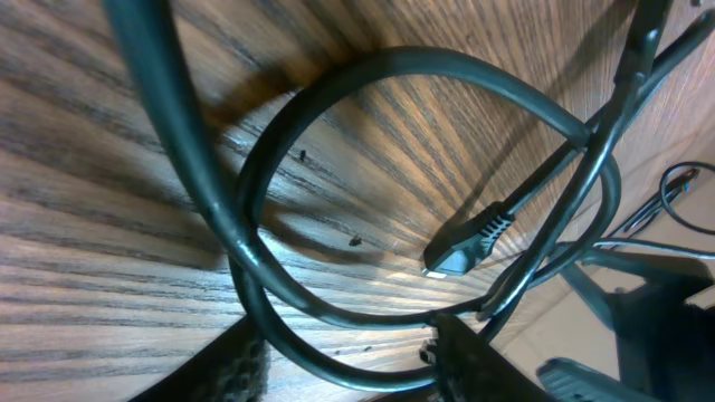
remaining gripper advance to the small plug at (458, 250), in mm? Approx. 56 millimeters.
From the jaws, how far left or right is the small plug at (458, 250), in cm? Probably 4.3 centimeters to the right.
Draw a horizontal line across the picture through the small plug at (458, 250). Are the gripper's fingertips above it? No.
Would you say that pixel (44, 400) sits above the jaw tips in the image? No.
